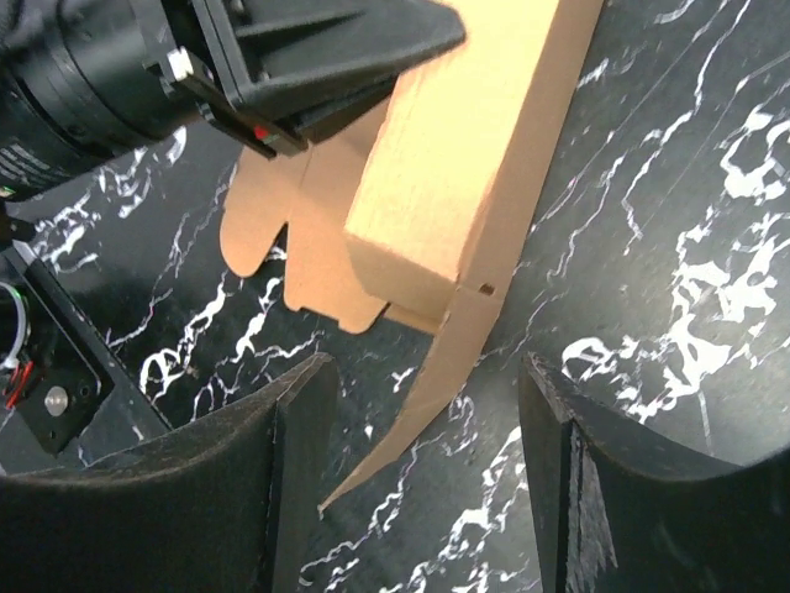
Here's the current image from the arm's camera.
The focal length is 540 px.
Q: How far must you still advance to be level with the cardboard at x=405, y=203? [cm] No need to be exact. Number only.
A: 7
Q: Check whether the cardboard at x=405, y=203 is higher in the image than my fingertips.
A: yes
